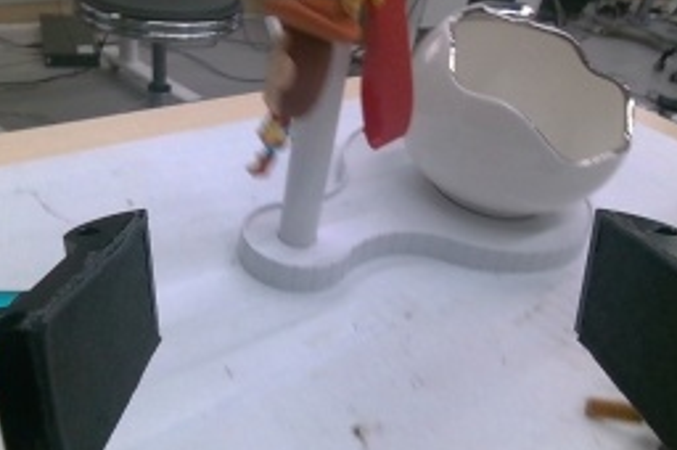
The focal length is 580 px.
camera range to the eggshell-shaped white bowl (centimetres): 28.2
the eggshell-shaped white bowl width estimate (centimetres): 12.1
